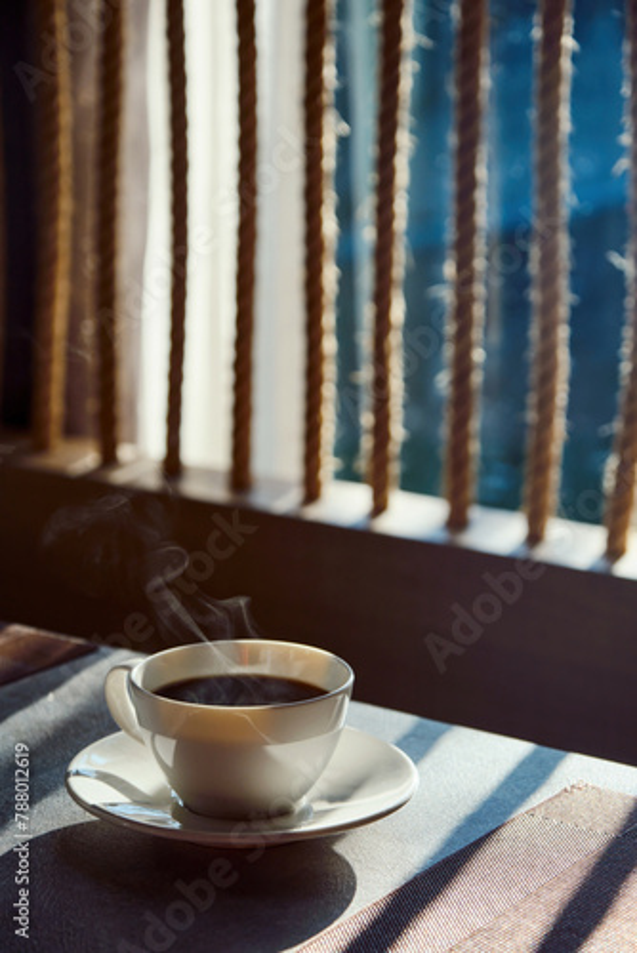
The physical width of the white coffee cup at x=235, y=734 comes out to 96mm.
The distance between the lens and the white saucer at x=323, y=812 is 767mm.
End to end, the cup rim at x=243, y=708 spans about 93mm.
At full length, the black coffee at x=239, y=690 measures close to 76mm.
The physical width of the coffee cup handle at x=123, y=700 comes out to 10mm.
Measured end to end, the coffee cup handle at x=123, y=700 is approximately 37mm.
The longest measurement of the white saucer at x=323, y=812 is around 149mm.
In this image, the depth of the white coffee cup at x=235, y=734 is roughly 750mm.
